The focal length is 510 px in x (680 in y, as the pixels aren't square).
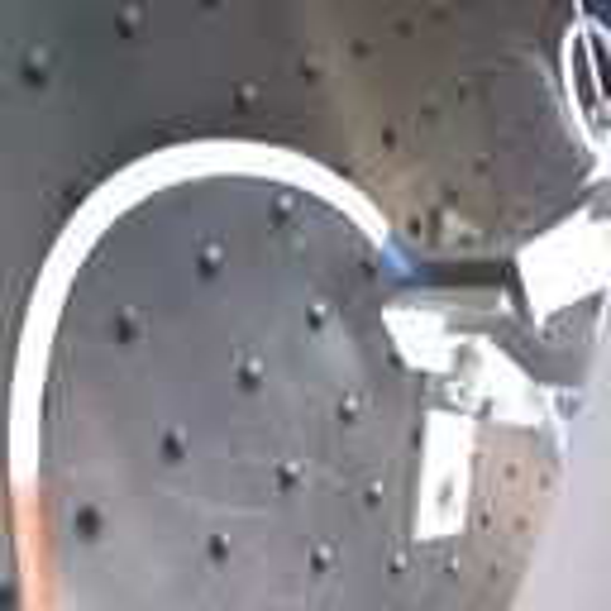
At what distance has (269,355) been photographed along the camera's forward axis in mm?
137

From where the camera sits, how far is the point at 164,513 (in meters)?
0.118

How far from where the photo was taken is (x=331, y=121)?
151 millimetres

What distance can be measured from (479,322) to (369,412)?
2.09 inches

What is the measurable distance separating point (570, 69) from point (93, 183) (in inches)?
10.06

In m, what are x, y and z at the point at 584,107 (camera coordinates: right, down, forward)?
(0.178, -0.096, 0.280)

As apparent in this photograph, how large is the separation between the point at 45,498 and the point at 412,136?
143 mm

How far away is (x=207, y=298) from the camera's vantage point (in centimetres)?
12.6

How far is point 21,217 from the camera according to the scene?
0.099 metres

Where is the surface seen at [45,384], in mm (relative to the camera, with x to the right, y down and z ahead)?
(-56, 12, 102)

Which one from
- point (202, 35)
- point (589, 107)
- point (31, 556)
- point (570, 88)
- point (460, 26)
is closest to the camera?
point (31, 556)

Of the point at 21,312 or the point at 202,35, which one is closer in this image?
the point at 21,312

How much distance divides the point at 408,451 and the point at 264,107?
0.319 ft

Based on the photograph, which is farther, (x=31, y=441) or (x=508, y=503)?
(x=508, y=503)

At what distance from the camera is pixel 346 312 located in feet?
0.503

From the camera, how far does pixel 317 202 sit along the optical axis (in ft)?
0.482

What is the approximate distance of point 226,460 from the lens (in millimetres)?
129
